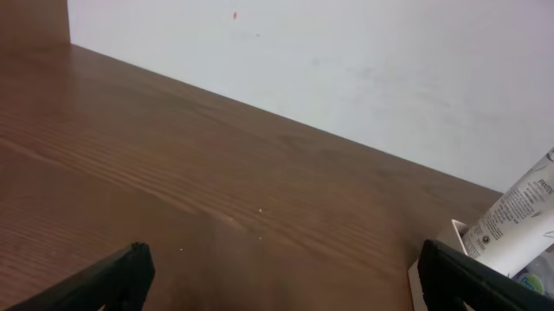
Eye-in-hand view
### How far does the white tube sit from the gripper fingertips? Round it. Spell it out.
Twenty-four centimetres

